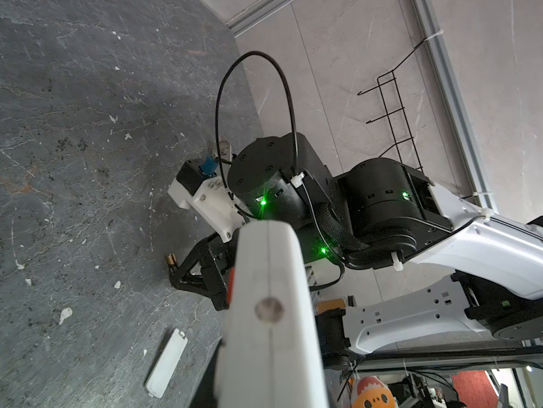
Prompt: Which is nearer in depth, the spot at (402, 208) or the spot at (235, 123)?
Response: The spot at (402, 208)

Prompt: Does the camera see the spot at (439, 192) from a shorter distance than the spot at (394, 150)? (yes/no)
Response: Yes

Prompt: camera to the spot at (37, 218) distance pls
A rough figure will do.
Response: Approximately 23 centimetres

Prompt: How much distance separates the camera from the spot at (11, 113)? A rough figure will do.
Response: Approximately 23 centimetres

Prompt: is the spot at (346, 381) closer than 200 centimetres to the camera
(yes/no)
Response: Yes

